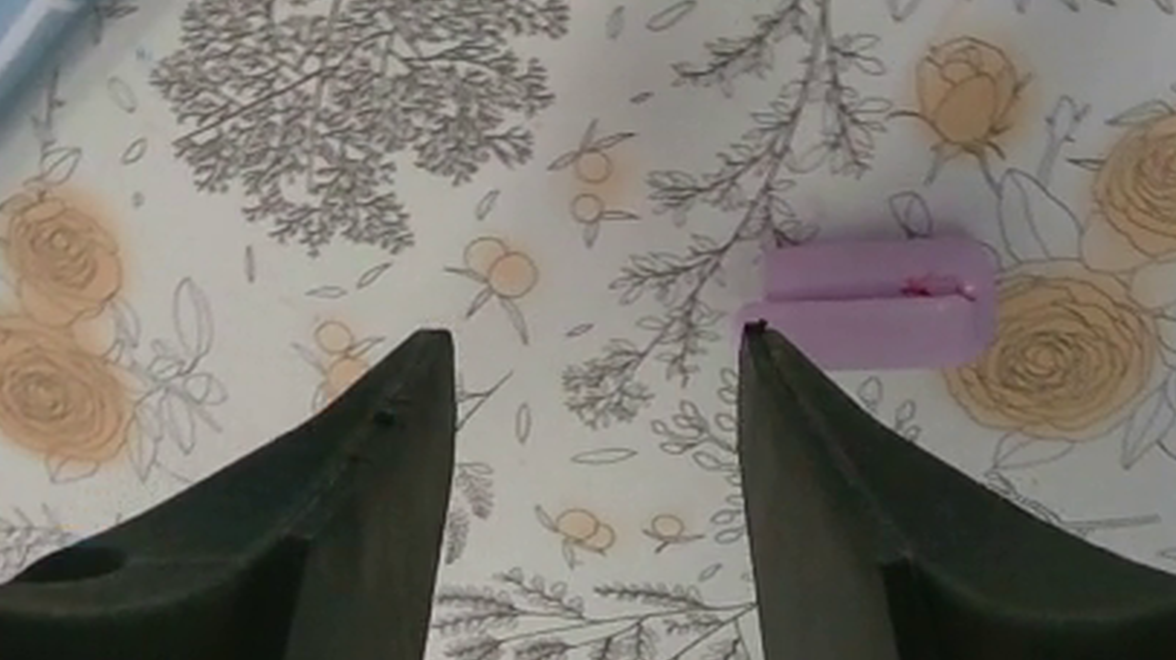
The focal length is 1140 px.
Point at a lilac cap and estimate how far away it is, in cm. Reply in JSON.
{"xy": [873, 302], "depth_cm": 19.4}
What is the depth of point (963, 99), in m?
0.193
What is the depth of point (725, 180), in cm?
20.8
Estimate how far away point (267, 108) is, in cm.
21.7
